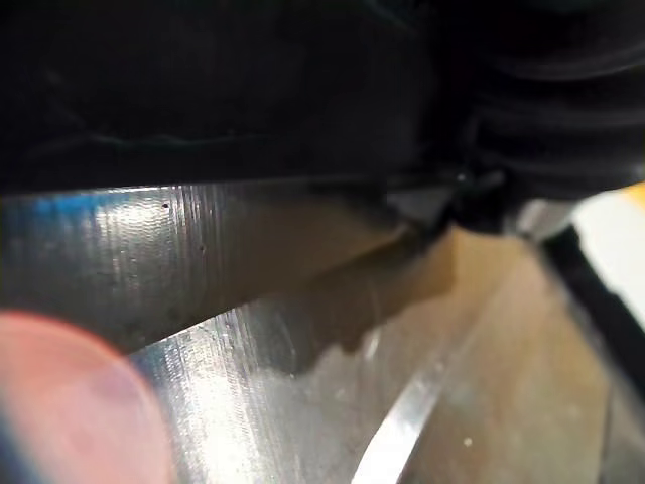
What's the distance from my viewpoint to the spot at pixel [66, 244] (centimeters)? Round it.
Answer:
8 cm.
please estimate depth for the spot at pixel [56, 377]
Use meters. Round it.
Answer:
0.10 m.
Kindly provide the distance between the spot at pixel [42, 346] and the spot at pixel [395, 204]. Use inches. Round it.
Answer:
5 in.
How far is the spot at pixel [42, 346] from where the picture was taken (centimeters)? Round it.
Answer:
10 cm.
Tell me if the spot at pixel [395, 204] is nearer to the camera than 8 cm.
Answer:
No.
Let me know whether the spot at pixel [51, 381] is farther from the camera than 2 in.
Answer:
Yes.
